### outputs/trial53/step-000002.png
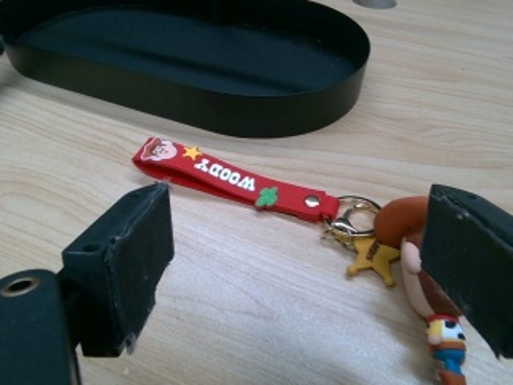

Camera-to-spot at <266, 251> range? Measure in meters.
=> Maybe 0.159 m.
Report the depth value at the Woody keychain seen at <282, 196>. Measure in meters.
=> Looks like 0.174 m.
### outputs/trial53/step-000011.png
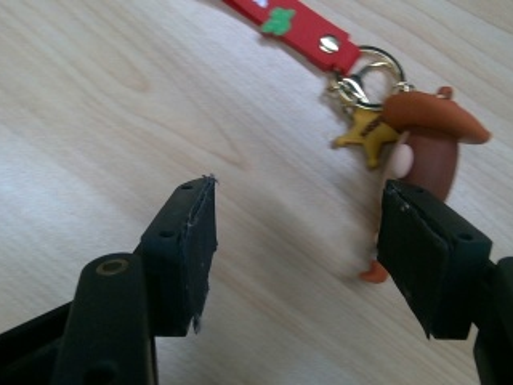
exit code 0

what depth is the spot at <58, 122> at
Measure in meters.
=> The camera is 0.135 m from the spot at <58, 122>.
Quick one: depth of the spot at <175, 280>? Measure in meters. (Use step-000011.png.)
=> Somewhere near 0.072 m.
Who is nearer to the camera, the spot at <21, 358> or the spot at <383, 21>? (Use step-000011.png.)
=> The spot at <21, 358> is closest.
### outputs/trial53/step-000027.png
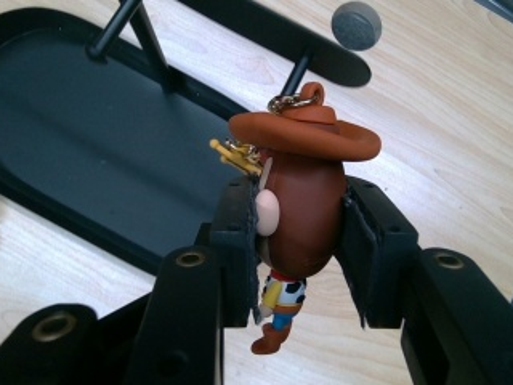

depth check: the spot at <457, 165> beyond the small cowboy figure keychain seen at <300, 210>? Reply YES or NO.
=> YES
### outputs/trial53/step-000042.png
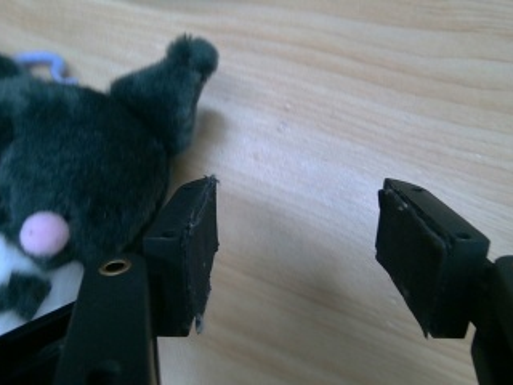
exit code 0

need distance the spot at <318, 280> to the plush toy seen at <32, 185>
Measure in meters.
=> 0.092 m or so.
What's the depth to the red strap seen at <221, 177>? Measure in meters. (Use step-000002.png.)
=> Maybe 0.181 m.
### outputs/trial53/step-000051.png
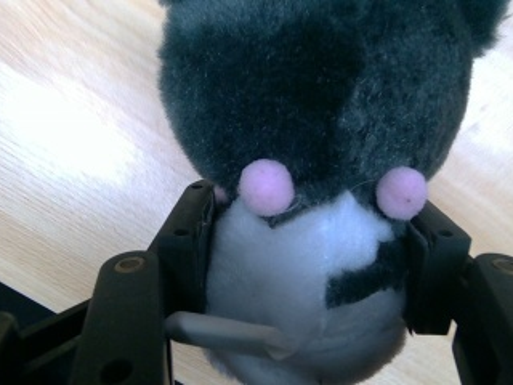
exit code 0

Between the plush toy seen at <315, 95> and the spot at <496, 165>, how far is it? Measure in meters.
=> It comes to 0.133 m.
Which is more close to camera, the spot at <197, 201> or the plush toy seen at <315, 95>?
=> Looks like the plush toy seen at <315, 95>.
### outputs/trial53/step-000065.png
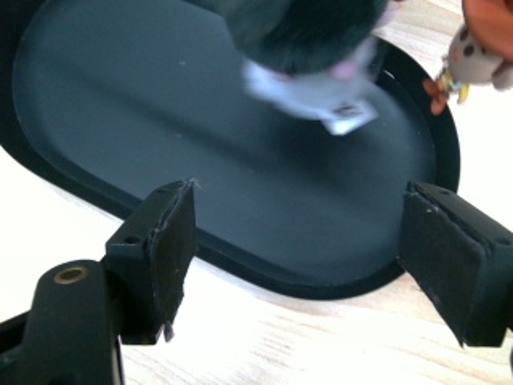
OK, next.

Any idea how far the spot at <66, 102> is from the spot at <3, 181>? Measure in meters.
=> Just about 0.070 m.
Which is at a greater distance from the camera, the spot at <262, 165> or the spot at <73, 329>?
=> It's the spot at <262, 165>.
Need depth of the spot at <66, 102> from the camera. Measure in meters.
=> That's 0.239 m.
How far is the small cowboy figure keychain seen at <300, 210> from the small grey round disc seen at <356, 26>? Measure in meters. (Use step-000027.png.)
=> About 0.297 m, straight-line.
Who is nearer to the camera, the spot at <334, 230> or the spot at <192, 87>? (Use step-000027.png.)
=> That's the spot at <334, 230>.
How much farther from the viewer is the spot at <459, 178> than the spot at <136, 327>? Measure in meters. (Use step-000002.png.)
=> About 0.114 m further away.
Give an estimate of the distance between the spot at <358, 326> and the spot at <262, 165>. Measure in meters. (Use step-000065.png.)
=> Just about 0.116 m.
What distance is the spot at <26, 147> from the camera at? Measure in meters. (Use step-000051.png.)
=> Roughly 0.157 m.
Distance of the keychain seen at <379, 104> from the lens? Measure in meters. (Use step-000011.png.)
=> Roughly 0.138 m.
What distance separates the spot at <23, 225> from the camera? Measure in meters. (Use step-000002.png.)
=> Looks like 0.169 m.
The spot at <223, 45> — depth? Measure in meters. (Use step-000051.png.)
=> 0.065 m.
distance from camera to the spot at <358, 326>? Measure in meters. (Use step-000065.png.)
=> I'd say 0.213 m.
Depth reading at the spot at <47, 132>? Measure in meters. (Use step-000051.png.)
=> Approximately 0.156 m.
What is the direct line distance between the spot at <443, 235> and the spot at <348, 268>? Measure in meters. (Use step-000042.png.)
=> 0.058 m or so.
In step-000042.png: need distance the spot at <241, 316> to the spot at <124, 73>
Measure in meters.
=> approx 0.113 m
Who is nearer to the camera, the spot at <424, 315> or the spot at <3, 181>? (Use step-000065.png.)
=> That's the spot at <424, 315>.
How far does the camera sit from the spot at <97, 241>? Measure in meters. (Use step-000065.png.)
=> About 0.233 m from the camera.
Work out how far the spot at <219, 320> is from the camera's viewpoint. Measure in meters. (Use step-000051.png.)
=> The camera is 0.070 m from the spot at <219, 320>.
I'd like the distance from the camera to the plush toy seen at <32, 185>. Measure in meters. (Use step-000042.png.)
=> About 0.088 m.
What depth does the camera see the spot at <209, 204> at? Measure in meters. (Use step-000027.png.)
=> Around 0.308 m.
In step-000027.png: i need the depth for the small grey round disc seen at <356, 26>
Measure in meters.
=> That's 0.326 m.
